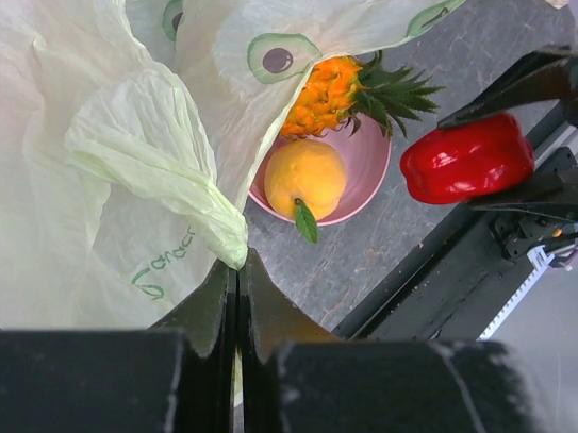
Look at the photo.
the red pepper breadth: 2.1 in
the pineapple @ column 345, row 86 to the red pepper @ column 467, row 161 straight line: 4.5 in
